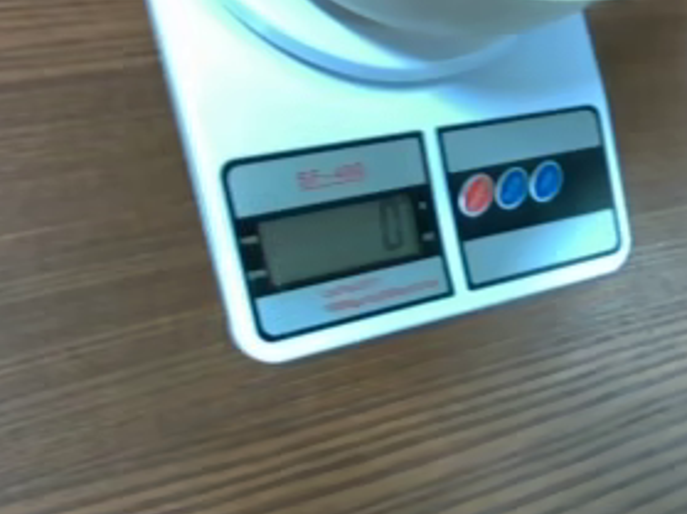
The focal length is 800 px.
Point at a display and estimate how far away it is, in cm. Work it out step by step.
Position in the image: (336, 242)
Opposite edges: (265, 255), (415, 225)
Span in pixels = sqrt((415 - 265)^2 + (255 - 225)^2) = 153 px
Physical span ≈ 5.0 cm
Distance = focal length * physical span / span in pixels = 800 * 5.0 / 153 = 26.1 cm
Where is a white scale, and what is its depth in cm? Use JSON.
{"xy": [402, 161], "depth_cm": 25.9}
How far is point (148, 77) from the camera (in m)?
0.25
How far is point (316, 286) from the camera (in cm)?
24.7
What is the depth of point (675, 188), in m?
0.33
